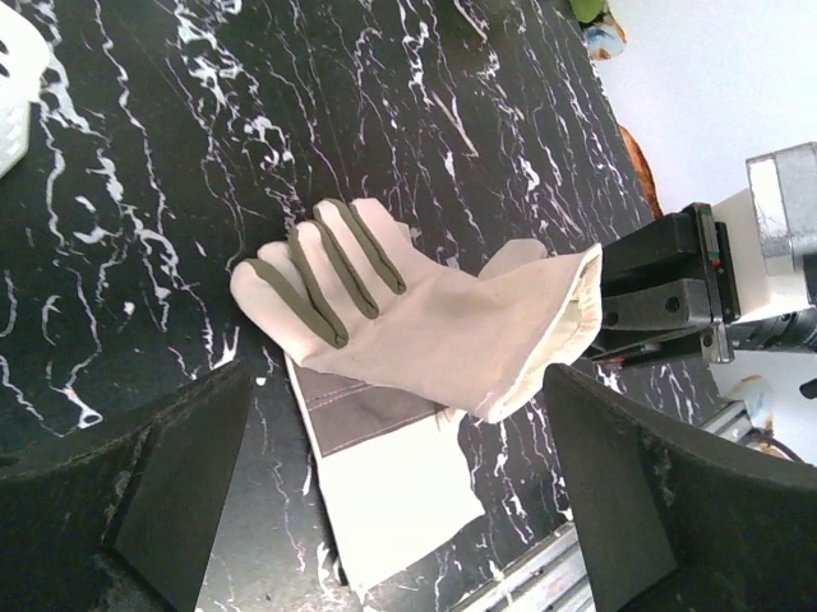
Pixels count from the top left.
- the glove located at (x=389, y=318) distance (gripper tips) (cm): 18.1
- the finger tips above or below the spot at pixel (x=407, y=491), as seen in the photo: above
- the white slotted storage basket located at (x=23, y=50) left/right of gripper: left
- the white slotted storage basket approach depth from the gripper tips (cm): 14.9
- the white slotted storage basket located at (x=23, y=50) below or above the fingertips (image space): above
